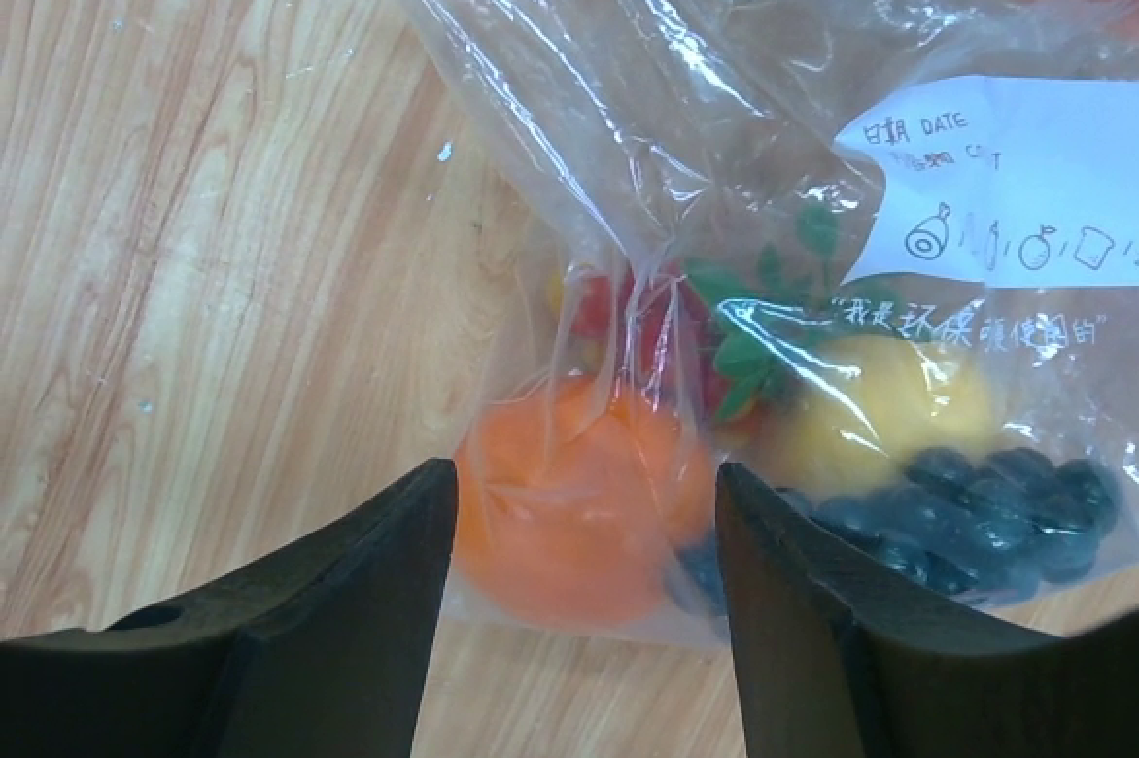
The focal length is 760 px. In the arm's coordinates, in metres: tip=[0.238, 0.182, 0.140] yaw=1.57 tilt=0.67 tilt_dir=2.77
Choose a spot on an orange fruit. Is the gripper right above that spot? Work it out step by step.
Orange fruit: at (586, 484)
Where the gripper would land: (495, 350)
Gap right in the picture ≈ 0.013 m
Gap up in the picture ≈ -0.023 m
Picture right, in the arm's axes = (cos(yaw), sin(yaw)) = (cos(1.57), sin(1.57)) = (0.001, 1.000)
Picture up, in the arm's axes = (-sin(yaw), cos(yaw)) = (-1.000, 0.001)
Move = gap right × picture right + gap up × picture up = 0.013 × (0.001, 1.000) + (-0.023) × (-1.000, 0.001) = (0.023, 0.013) m
New position = tip + move = (0.238, 0.182) + (0.023, 0.013) = (0.261, 0.195) m
Length of the move = √(0.023² + 0.013²) = 0.026 m
Lined up (within 0.02 m)? 0.026 ≥ 0.02, so no
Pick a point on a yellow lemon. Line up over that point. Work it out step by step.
Yellow lemon: at (879, 401)
Where the gripper would land: (495, 350)
Gap right in the picture ≈ 0.079 m
Gap up in the picture ≈ 0.005 m (measured in the arm's xy plane; from this camera angle, the point appears below the landing spot)
Picture right, in the arm's axes = (cos(yaw), sin(yaw)) = (cos(1.57), sin(1.57)) = (0.001, 1.000)
Picture up, in the arm's axes = (-sin(yaw), cos(yaw)) = (-1.000, 0.001)
Move = gap right × picture right + gap up × picture up = 0.079 × (0.001, 1.000) + 0.005 × (-1.000, 0.001) = (-0.005, 0.079) m
New position = tip + move = (0.238, 0.182) + (-0.005, 0.079) = (0.233, 0.261) m
Length of the move = √((-0.005)² + 0.079²) = 0.079 m
Lined up before the move (within 0.02 m)? 0.079 ≥ 0.02, so no
